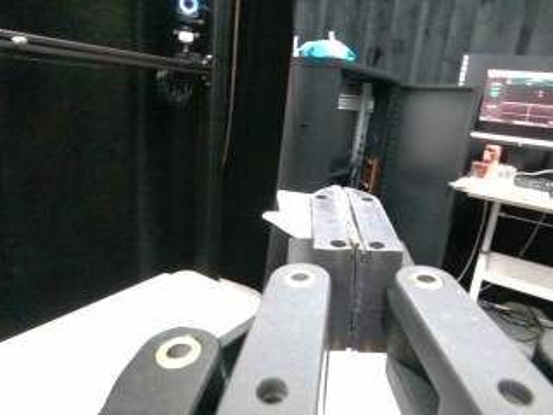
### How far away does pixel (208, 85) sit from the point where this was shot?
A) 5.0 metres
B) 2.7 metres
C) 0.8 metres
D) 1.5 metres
D

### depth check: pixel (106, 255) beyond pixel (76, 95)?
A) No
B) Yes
B

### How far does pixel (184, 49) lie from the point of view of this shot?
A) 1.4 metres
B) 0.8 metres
A

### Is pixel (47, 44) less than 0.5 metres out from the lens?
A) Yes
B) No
B

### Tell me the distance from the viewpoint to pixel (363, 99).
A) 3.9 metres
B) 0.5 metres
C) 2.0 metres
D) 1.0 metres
C

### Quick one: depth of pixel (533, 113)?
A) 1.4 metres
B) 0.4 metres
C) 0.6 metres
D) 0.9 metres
A

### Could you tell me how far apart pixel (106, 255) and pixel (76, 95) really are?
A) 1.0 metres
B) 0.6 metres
B

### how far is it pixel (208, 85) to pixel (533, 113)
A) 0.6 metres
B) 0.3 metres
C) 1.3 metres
C

